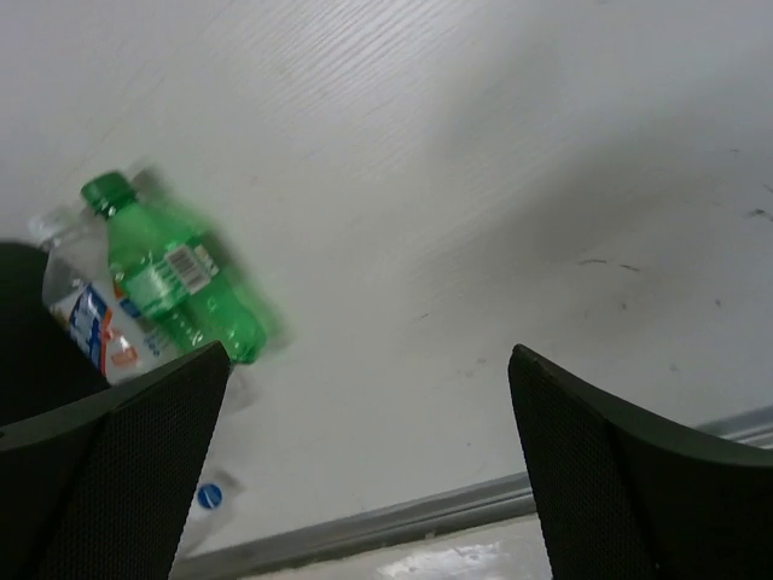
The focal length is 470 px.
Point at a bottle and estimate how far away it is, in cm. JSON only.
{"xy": [162, 265], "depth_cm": 30.9}
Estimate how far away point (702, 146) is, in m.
0.247
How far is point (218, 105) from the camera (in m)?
0.303
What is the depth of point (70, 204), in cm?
37.0
